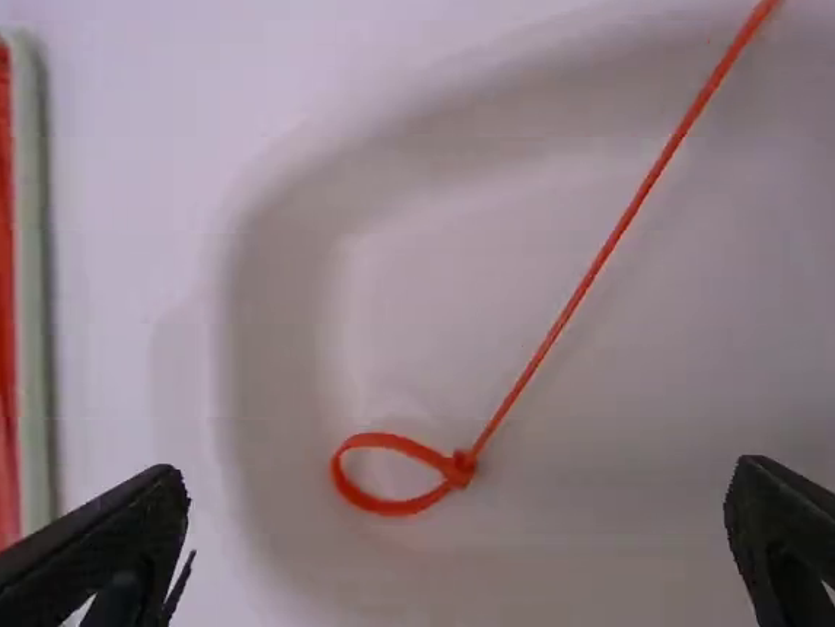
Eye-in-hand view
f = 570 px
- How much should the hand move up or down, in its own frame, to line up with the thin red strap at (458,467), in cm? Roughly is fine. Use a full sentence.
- The TCP, moving up or down in the gripper's frame to center on the thin red strap at (458,467), needs to go 5 centimeters down.
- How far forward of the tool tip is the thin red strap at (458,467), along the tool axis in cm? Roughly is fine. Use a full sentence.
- Counting only the direction the gripper points, the thin red strap at (458,467) is ahead of the jaw tips by 6 centimeters.
